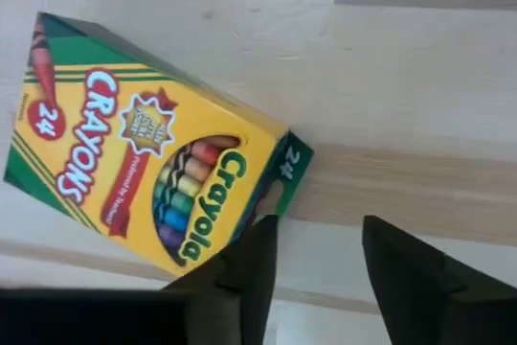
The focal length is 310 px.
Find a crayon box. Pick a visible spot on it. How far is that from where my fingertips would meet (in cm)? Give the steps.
Where the fingertips would meet: pixel (321, 227), depth ≈ 10.9 cm
Crayon box: pixel (153, 158), depth ≈ 11.6 cm
Ahead = object depth - fingertip depth = 11.6 - 10.9 = 0.7 cm
Right of the fingertips ≈ -6.2 cm
Down from the fingertips ≈ -2.4 cm
Straight-line distance = sqrt(ahead^2 + right^2 + down^2) = sqrt(0.7^2 + (-6.2)^2 + (-2.4)^2) = 6.7 cm
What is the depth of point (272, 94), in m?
0.132
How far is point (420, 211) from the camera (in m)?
0.137
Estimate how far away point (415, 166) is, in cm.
13.2
